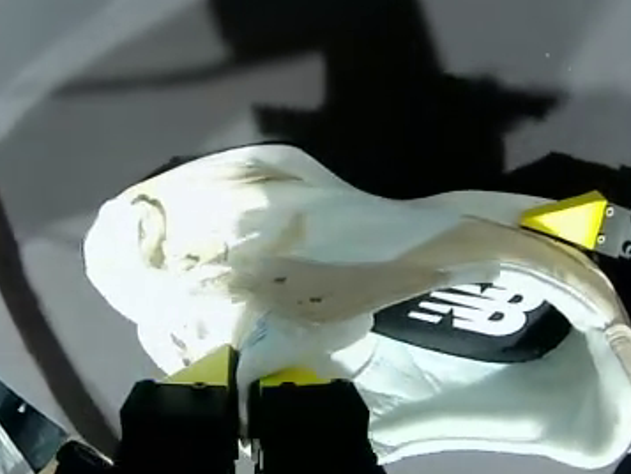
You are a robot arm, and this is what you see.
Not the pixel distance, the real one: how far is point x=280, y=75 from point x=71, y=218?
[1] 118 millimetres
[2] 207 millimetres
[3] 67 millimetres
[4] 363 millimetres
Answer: 2
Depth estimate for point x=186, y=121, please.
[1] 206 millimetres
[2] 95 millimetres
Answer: 1
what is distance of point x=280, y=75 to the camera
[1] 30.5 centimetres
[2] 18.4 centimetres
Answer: 2
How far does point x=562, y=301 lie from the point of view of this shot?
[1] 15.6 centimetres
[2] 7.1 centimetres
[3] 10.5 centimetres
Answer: 3
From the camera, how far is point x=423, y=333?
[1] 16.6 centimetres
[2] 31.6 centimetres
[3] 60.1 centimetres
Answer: 1
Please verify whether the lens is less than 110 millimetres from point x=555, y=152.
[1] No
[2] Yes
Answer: 1
